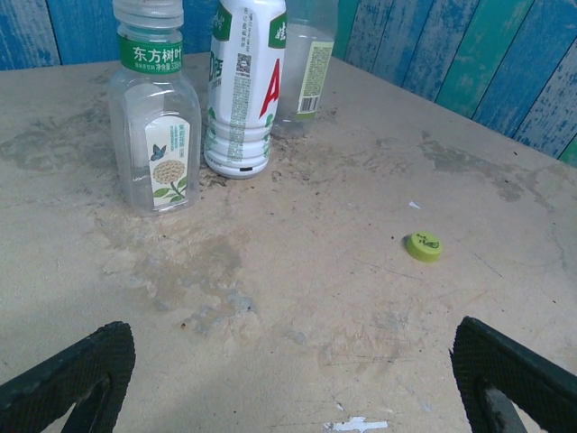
After a horizontal flip of the picture, would the green cap located at (424, 245) sit further to the right or left than the QR code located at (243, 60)?
A: right
B: left
B
If the image were wrongly displayed as its mirror image, which way would one look from the green cap located at (424, 245) to find the QR code, right or left?
A: left
B: right
B
